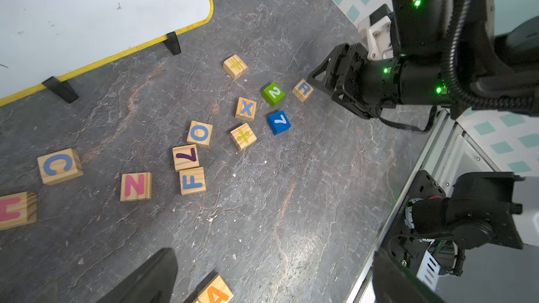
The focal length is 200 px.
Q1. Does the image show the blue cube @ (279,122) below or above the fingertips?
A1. above

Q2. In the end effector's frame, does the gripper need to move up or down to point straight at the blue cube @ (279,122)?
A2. down

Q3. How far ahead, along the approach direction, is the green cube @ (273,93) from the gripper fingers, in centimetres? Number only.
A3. 28.9

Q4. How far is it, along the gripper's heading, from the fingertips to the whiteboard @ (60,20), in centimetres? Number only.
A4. 19.8

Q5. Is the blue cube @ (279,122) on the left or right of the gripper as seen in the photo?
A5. right

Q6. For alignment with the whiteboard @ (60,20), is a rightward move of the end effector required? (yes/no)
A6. no

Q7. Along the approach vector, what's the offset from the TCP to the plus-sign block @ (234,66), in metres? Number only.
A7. 0.301

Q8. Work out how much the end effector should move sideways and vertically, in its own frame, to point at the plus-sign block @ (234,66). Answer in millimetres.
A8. 63 left; 47 up

